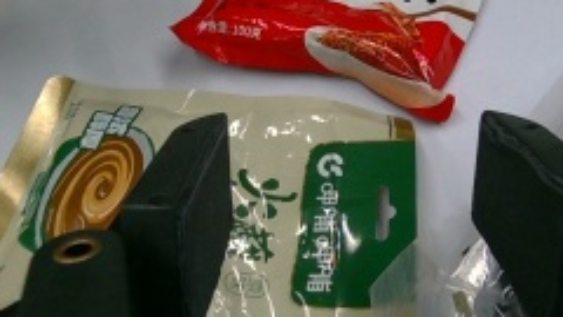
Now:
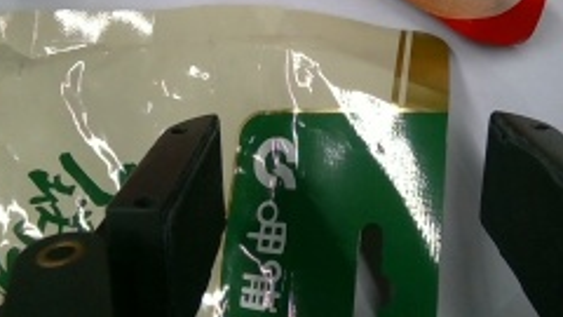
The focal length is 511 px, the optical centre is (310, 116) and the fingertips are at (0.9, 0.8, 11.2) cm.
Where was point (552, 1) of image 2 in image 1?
[457, 105]
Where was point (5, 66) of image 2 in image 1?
[169, 116]
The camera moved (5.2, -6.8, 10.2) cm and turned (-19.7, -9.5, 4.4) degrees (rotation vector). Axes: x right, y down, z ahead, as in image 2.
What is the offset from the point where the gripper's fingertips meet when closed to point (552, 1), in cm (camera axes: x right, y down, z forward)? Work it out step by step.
In image 1: (457, 105)
Lens distortion: small
Corrected for the turn = (457, 105) rotated by (19.7, 9.5, -4.4) degrees = (562, -104)
Parallax in y = -104 − 1 = -105 px
Pixels from centre = -104 − 116 = -220 px
Depth = (focal length × move down − pixels from centre × move ahead) / parallax = (511 × (-6.8) − (-220) × 10.2) / (-105) = (-3474.8 − (-2244)) / (-105) = -1230.8 / (-105) = 11.7 cm
Right of the camera = (x − centre x) × depth / focal length = (552 − 310) × 11.7 / 511 = 5.5 cm
Down from the camera = (y − centre y) × depth / focal length = (1 − 116) × 11.7 / 511 = -2.6 cm
From the fingertips = (right, down, depth) − fingertips = (5.5, -2.6, 11.7) − (0.9, 0.8, 11.2) = (4.6, -3.4, 0.5) cm
Would closing now pinch that exact spot? no
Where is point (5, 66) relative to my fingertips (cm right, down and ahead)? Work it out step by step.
In image 1: (169, 116)
Lens distortion: small
Corrected for the turn = (169, 116) rotated by (19.7, 9.5, -4.4) degrees = (246, -56)
Parallax in x = 246 − 5 = 241 px
Pixels from centre = 246 − 310 = -64 px
Depth = (focal length × move right − pixels from centre × move ahead) / parallax = (511 × 5.2 − (-64) × 10.2) / 241 = (2657.2 − (-652.8)) / 241 = 3310 / 241 = 13.7 cm
Right of the camera = (x − centre x) × depth / focal length = (5 − 310) × 13.7 / 511 = -8.2 cm
Down from the camera = (y − centre y) × depth / focal length = (66 − 116) × 13.7 / 511 = -1.3 cm
From the fingertips = (right, down, depth) − fingertips = (-8.2, -1.3, 13.7) − (0.9, 0.8, 11.2) = (-9.1, -2.1, 2.5) cm
Would closing now pinch that exact spot? no
